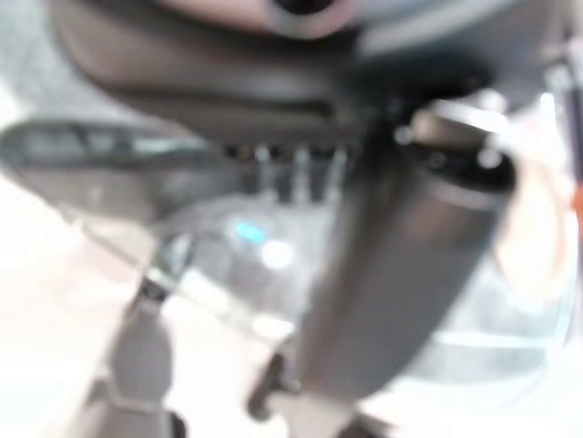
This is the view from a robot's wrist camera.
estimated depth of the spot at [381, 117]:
60 millimeters
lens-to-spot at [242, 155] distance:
102 millimeters
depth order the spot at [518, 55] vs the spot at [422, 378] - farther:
the spot at [422, 378]
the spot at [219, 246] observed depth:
522 millimeters
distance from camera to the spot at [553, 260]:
369 millimeters
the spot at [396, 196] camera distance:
40 millimeters
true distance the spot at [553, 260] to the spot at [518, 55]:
438 millimeters
